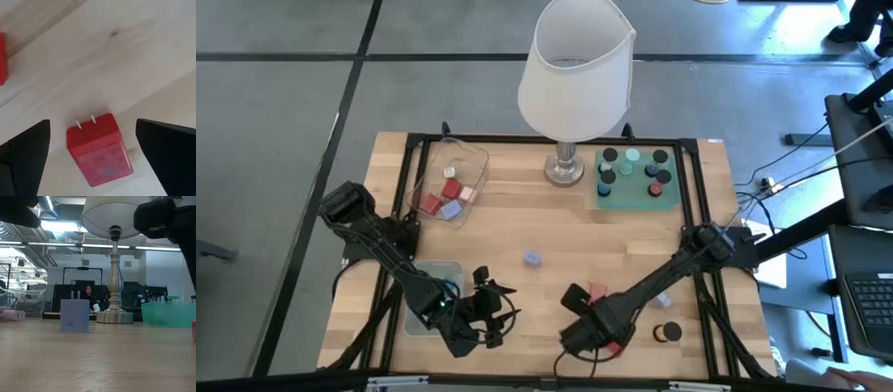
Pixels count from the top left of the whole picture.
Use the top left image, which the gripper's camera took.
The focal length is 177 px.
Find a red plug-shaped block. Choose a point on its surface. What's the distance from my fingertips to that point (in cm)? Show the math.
Where the fingertips would meet: at (96, 127), depth ≈ 10.9 cm
Red plug-shaped block: at (99, 149), depth ≈ 14.5 cm
Forward = object depth - fingertip depth = 14.5 - 10.9 = 3.6 cm
Right of the fingertips ≈ 0.6 cm
Down from the fingertips ≈ 2.4 cm
Distance = √(forward² + right² + down²) = √(3.6² + 0.6² + 2.4²) = 4.4 cm
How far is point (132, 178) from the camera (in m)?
0.208
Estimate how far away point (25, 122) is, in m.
0.159
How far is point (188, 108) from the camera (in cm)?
16.8
